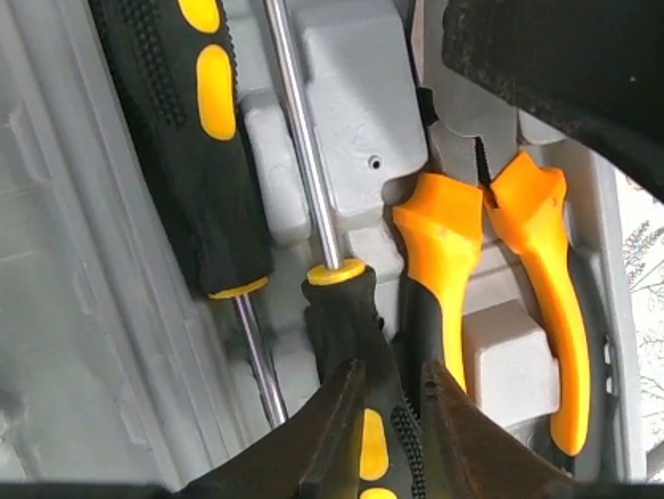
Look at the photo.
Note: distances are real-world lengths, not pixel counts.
<question>What's the length of the vector from the spot at (644,243) to the spot at (164,456)?</question>
<answer>about 157 mm</answer>
<question>The spot at (425,231) closer than 300 mm to the lens? Return a boolean.</question>
<answer>true</answer>
<question>Please determine whether the spot at (484,416) is closer to the camera than the spot at (132,467). Return a boolean.</question>
<answer>true</answer>
<question>From where this photo was taken, how far away is the spot at (644,243)?</question>
<answer>about 194 mm</answer>
<question>How far is the spot at (446,193) from where the picture was taken?</question>
<answer>about 152 mm</answer>
<question>I'd like to know the distance between the spot at (446,193) and the spot at (132,467).</question>
<answer>about 103 mm</answer>
<question>What is the true 3D distance from the spot at (425,231) to the spot at (284,64)?</question>
<answer>about 51 mm</answer>
